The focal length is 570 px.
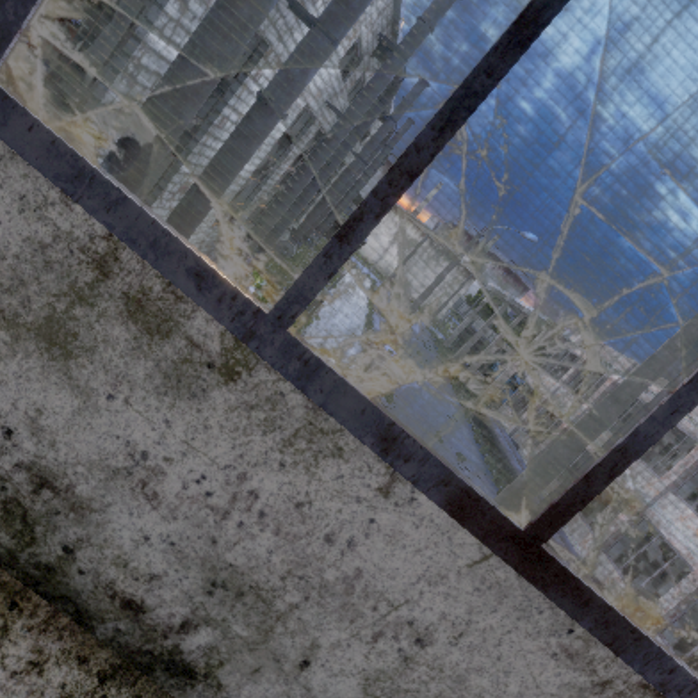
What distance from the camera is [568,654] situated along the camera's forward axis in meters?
1.29

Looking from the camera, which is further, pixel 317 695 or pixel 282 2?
pixel 282 2

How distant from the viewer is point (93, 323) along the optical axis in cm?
117

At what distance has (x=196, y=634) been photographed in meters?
1.33

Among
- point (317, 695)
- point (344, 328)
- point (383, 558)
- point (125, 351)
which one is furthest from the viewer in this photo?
point (344, 328)

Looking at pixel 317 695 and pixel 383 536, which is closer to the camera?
pixel 383 536

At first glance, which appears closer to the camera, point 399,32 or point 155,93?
point 155,93

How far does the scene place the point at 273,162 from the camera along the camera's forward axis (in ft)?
68.5

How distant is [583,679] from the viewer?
1.30 metres

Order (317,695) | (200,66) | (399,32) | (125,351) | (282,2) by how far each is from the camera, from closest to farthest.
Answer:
(125,351), (317,695), (200,66), (282,2), (399,32)

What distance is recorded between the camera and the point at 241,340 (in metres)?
1.16

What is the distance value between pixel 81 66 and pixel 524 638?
9.66 meters

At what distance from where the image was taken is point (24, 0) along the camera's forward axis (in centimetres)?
104

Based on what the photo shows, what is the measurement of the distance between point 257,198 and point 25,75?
12.2 meters

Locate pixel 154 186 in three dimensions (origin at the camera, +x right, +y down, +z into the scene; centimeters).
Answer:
(-431, -359, 1247)

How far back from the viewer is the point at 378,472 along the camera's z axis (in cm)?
121

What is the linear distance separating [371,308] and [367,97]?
966 inches

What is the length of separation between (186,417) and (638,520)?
2508 cm

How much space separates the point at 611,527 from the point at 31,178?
25555mm

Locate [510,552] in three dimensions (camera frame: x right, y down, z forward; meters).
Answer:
(0.35, 0.44, 1.24)

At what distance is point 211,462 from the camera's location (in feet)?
4.03

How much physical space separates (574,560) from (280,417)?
926 inches

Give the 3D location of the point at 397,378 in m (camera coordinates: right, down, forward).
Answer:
(2.65, 1.60, 31.26)
